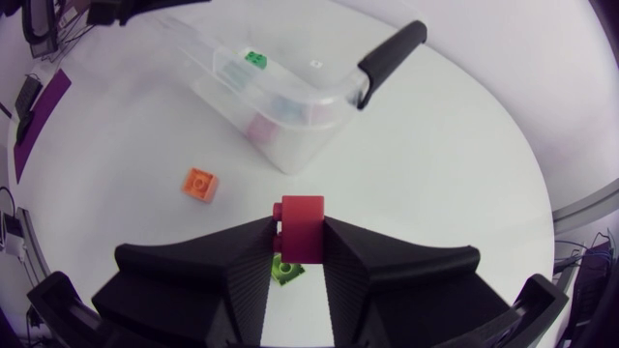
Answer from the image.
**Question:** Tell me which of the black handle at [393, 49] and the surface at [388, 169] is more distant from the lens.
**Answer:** The more distant is the surface at [388, 169].

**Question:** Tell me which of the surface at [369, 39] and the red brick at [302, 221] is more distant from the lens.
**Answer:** The more distant is the surface at [369, 39].

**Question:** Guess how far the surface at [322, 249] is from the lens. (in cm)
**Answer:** It's about 9.6 cm away.

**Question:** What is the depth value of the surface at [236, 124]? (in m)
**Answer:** 0.271 m or so.

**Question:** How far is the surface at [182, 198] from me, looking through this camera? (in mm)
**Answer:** The surface at [182, 198] sits about 243 mm away.

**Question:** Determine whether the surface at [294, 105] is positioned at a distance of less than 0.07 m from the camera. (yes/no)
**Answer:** no

